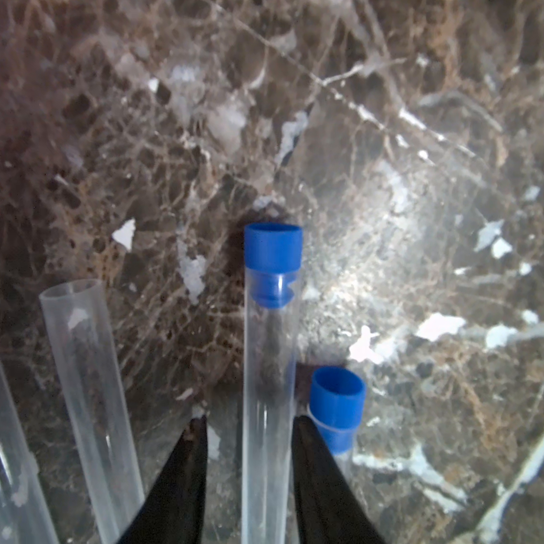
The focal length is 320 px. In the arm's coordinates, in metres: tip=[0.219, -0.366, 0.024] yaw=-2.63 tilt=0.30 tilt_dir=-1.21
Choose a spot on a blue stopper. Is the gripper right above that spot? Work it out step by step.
Blue stopper: pixel (337, 387)
Spot straight below the gripper: (245, 414)
Gap right in the picture ≈ 0.025 m
Gap up in the picture ≈ 0.014 m
Picture right, in the arm's axes = (cos(yaw), sin(yaw)) = (cos(-2.63), sin(-2.63)) = (-0.872, -0.490)
Picture up, in the arm's axes = (-sin(yaw), cos(yaw)) = (0.490, -0.872)
Move = gap right * picture right + gap up * picture up = 0.025 * (-0.872, -0.490) + 0.014 * (0.490, -0.872) = (-0.015, -0.024) m
New position = tip + move = (0.219, -0.366) + (-0.015, -0.024) = (0.204, -0.390) m
Length of the move = sqrt((-0.015)^2 + (-0.024)^2) = 0.028 m
Lined up (within 0.02 m)? 0.028 >= 0.02, so no
